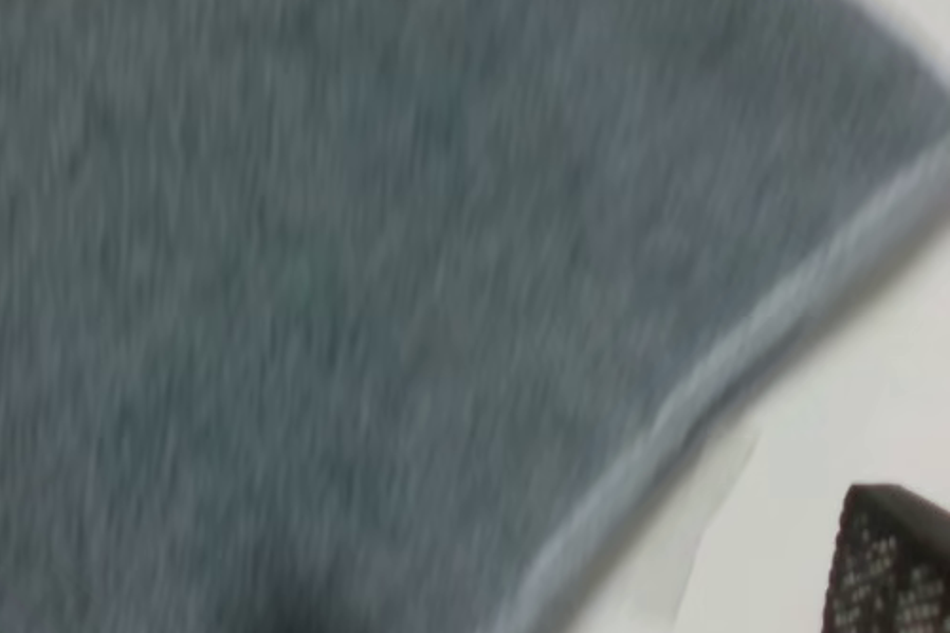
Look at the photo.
Which direction, left or right, aligns the end effector with the towel at <266, 251>?
left
Along the approach axis only, how far from the fingertips to the towel at <266, 251>? In centimetres, please. No need to be exact. Write numbers in words.
eight centimetres
